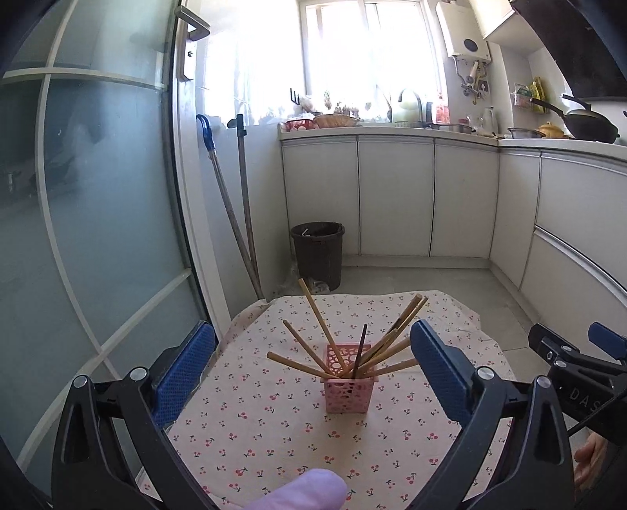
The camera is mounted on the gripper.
For this image, determine the depth of the spot at [333, 266]. In m, please.
1.137 meters.
Let me know the depth of the spot at [325, 124]. In m, please.
1.197 meters.
Checking: how far is the spot at [446, 155] from my camera right now (m)?
1.032 meters.
More than 0.056 meters between the camera and the spot at [211, 333]? Yes or no?
Yes.
Does the camera see the spot at [245, 69] from a shorter distance than the spot at [272, 92]? Yes or no?
Yes.
Please verify whether the lens is less than 2 meters from the spot at [267, 199]. Yes or no?
Yes.
Between the spot at [245, 69] and the spot at [211, 333], what's the distance (m)?
1.042 meters.
